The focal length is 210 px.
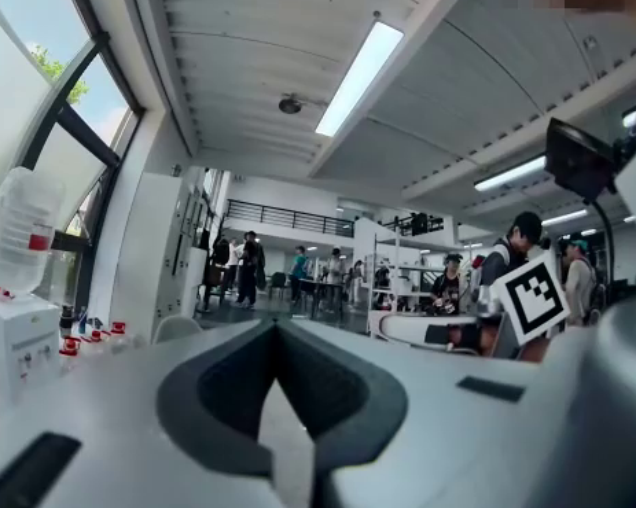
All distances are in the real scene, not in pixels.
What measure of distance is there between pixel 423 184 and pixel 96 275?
14.764 feet

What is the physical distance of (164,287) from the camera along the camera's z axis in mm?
1516

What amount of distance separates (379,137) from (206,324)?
10.980ft

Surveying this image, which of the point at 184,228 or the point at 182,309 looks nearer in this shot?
the point at 184,228

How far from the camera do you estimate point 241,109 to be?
5.991ft

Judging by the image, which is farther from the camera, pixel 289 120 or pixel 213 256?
pixel 213 256

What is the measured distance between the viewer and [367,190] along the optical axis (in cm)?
354.5

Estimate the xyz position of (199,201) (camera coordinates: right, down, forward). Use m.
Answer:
(-1.417, -0.616, 2.176)

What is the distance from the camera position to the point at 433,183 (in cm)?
315.9

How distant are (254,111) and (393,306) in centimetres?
312.2

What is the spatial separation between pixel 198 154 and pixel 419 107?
9.793 feet

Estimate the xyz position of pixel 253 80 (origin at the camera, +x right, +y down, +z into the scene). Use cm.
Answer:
(-54.3, -161.0, 144.6)

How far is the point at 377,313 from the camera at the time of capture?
108.57 inches

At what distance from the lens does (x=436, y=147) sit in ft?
7.85

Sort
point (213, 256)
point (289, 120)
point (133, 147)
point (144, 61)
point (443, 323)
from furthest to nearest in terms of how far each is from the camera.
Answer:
point (213, 256) > point (289, 120) > point (133, 147) > point (144, 61) > point (443, 323)

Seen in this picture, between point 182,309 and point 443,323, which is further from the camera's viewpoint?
point 182,309

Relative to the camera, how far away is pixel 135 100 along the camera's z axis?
1.15m

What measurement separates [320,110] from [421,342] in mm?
2329

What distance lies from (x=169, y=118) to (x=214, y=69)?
0.76m

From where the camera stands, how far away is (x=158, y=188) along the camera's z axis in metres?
1.40

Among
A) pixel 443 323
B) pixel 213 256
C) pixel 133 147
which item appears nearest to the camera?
pixel 443 323

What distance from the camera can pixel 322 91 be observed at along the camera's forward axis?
1.62m

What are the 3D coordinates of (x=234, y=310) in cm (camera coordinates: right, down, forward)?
(-145.9, 106.2, 351.3)
